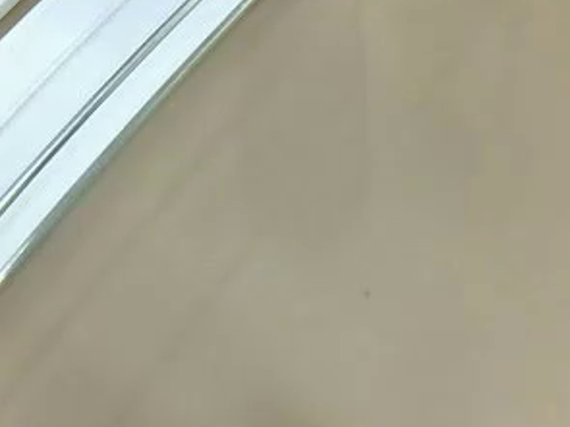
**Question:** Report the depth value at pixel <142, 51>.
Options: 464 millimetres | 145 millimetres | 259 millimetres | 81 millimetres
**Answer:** 259 millimetres

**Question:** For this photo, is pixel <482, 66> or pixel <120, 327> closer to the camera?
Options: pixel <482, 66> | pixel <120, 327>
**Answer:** pixel <120, 327>

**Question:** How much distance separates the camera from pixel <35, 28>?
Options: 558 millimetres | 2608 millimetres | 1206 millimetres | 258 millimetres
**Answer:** 258 millimetres

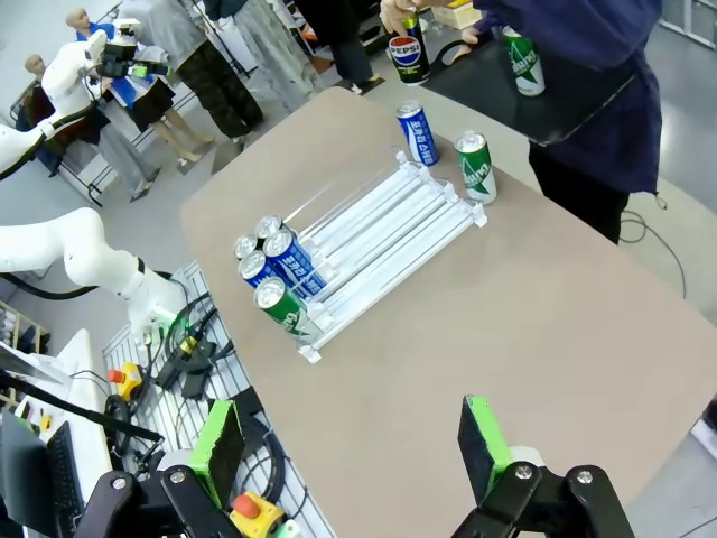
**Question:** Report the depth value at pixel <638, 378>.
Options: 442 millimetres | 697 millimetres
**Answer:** 442 millimetres

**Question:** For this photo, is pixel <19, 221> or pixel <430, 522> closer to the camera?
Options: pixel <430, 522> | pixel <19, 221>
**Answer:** pixel <430, 522>

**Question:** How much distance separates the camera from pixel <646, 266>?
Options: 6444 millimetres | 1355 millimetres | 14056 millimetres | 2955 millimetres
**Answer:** 1355 millimetres

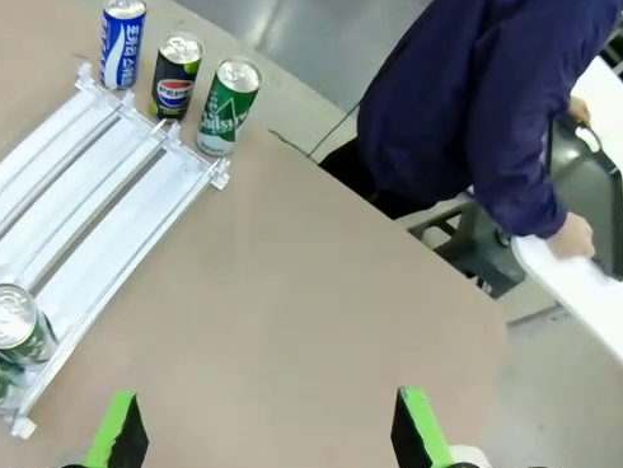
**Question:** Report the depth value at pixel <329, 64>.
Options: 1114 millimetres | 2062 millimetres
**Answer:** 2062 millimetres

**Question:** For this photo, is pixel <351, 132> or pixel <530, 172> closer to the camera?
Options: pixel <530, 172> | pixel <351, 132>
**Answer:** pixel <530, 172>

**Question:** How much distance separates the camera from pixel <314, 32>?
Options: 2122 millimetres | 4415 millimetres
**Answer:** 2122 millimetres

